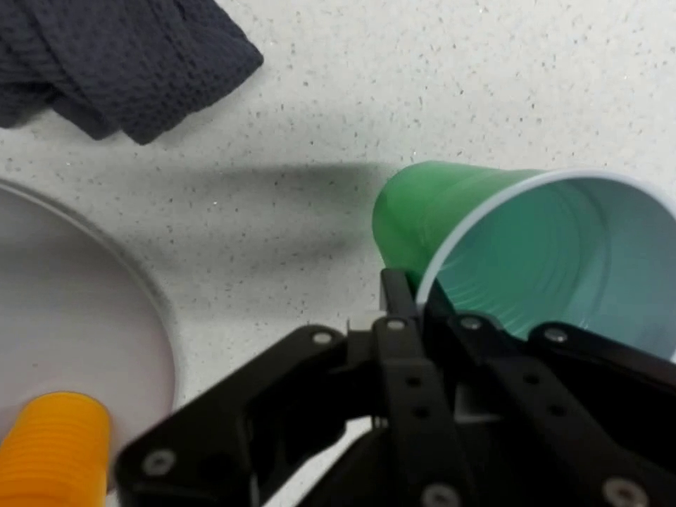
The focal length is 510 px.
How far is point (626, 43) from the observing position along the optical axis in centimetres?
29.3

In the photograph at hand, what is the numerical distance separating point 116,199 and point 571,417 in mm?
259

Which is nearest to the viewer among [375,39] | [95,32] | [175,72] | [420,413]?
[420,413]

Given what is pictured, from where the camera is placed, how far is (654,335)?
6.85 inches

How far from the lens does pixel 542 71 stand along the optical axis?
0.292m

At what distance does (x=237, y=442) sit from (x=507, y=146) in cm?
26.8

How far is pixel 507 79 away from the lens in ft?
0.953

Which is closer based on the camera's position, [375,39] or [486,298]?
[486,298]

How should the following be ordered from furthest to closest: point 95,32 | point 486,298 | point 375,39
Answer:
point 375,39
point 486,298
point 95,32

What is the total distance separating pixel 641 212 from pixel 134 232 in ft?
0.809

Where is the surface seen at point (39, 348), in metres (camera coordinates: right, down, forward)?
(-0.185, 0.059, 0.309)

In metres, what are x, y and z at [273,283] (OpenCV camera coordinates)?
(-0.041, 0.019, 0.323)

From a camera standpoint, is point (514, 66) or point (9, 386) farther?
point (9, 386)

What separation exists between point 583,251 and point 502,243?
1.78 inches

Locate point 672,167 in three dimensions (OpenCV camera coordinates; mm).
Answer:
(211, -55, 335)

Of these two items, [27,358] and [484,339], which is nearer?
[484,339]

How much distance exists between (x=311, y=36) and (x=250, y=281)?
147 mm

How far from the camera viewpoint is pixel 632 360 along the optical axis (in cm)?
11.4

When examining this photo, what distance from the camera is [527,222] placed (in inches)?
8.83

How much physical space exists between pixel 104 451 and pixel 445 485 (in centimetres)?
30.8

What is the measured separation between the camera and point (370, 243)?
322 mm

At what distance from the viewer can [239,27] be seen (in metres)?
0.237

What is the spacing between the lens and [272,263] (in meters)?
0.316
